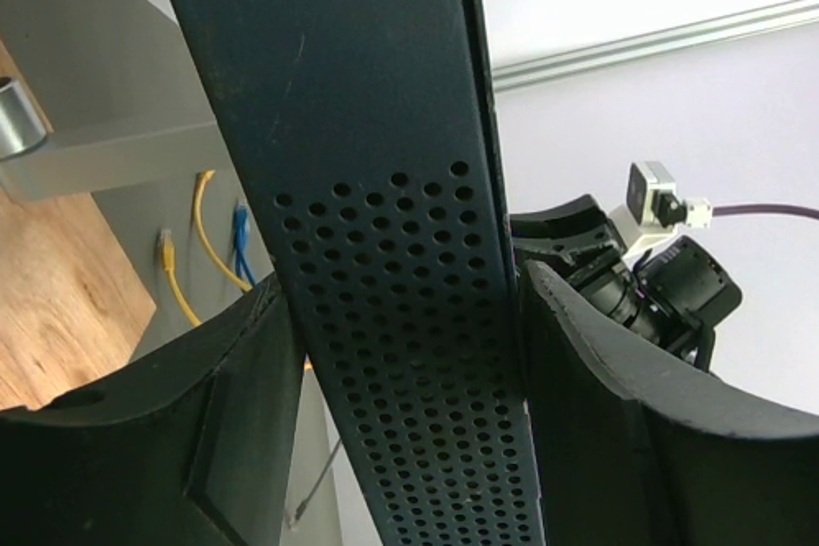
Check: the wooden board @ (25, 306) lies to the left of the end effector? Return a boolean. True
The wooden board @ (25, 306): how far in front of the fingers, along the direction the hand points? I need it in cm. About 12.1cm.
